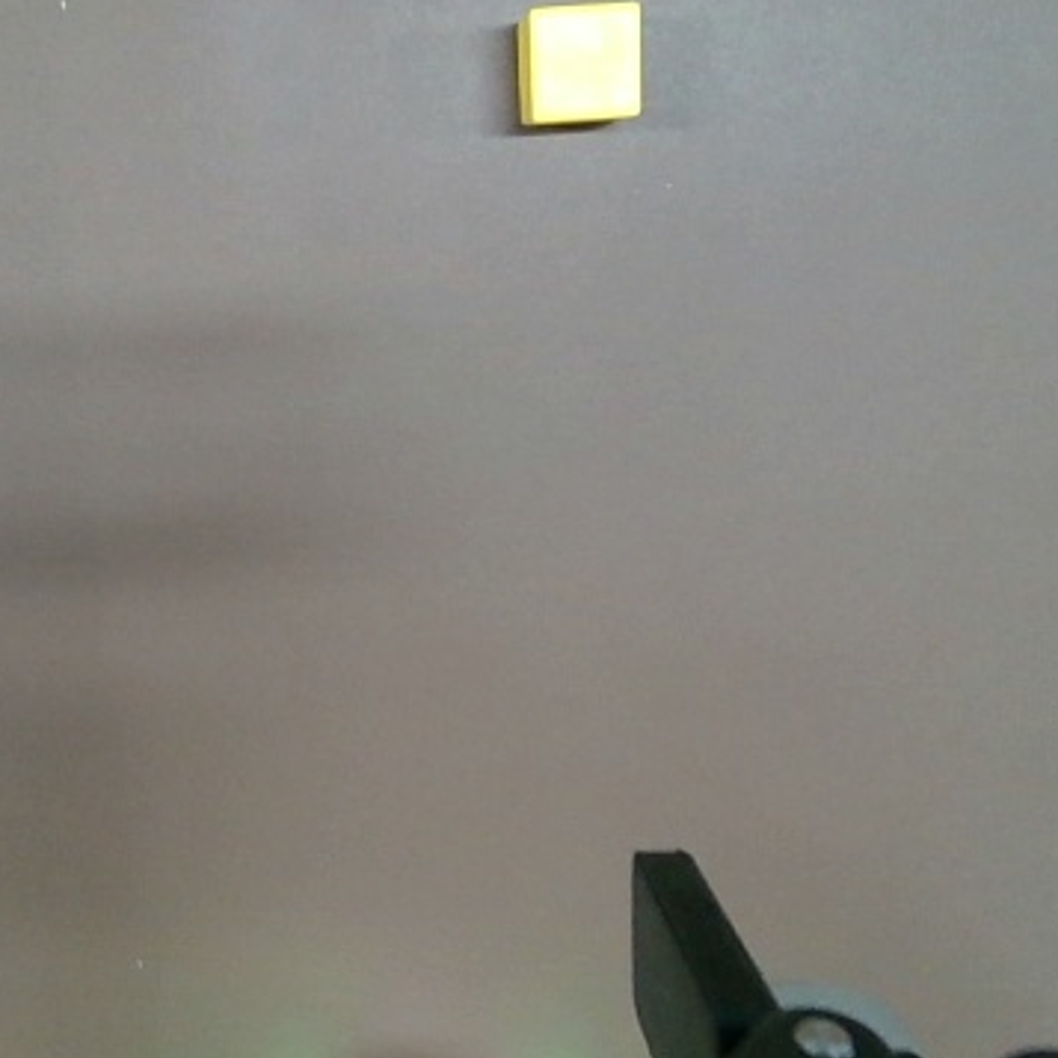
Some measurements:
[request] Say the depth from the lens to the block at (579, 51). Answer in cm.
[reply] 52.4 cm
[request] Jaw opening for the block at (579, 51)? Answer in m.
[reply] 0.054 m
